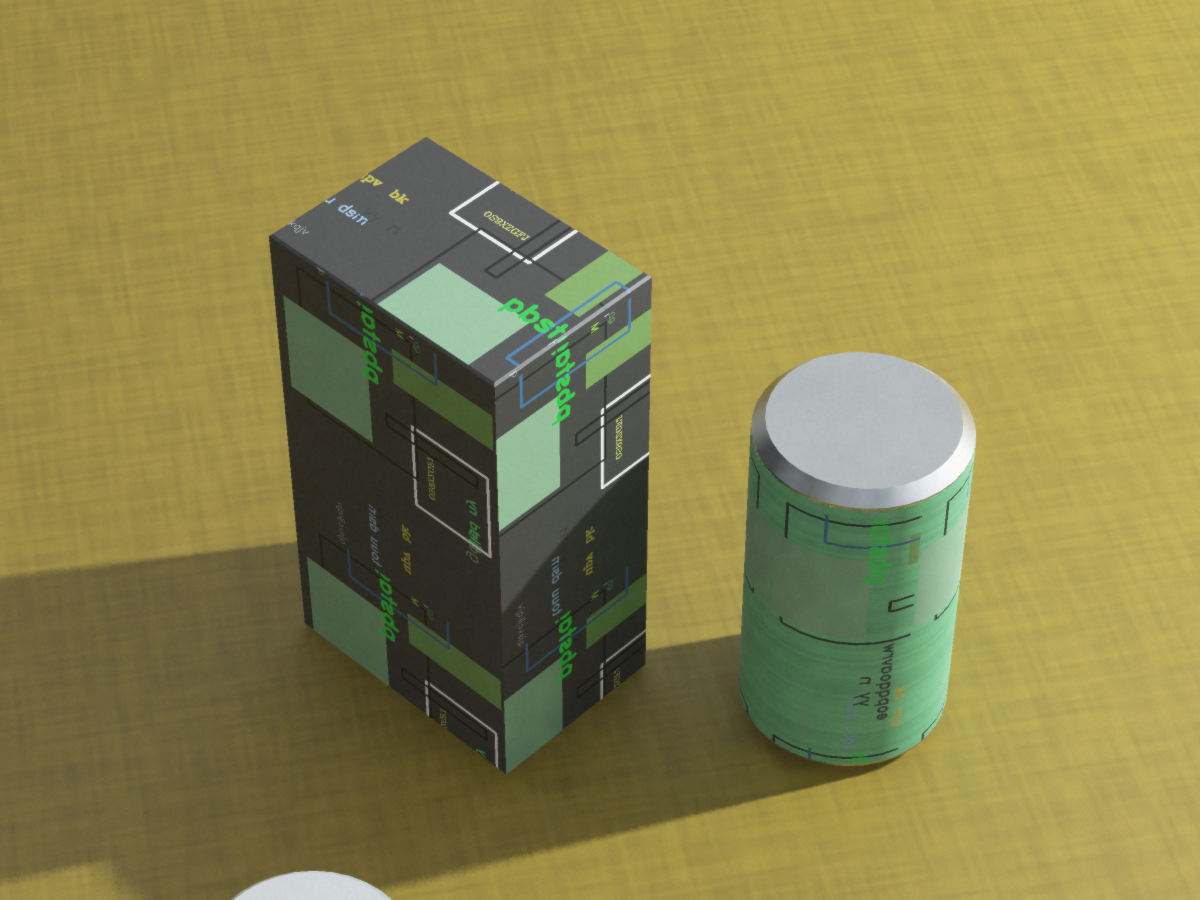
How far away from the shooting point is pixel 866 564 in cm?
93.4

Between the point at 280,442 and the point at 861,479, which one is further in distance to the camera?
the point at 280,442

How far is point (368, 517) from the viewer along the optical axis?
97.6 cm

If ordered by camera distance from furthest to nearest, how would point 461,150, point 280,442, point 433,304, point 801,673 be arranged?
point 461,150 > point 280,442 > point 801,673 > point 433,304

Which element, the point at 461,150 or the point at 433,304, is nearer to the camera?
the point at 433,304

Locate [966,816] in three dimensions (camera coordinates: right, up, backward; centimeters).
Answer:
(11.3, -11.3, -98.8)

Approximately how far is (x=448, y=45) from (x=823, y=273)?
197mm

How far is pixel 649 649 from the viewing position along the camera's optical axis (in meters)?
1.038

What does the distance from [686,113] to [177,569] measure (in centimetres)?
29.9

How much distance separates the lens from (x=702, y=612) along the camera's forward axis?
3.444 ft

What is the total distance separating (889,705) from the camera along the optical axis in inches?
38.61

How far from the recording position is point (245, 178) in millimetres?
1209

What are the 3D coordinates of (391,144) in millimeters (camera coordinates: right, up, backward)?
(-80, 117, -1224)

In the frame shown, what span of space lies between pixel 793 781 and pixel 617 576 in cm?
8.5

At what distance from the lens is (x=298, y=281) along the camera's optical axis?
3.054 ft

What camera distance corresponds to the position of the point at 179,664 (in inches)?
40.67

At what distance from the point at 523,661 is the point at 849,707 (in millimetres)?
101
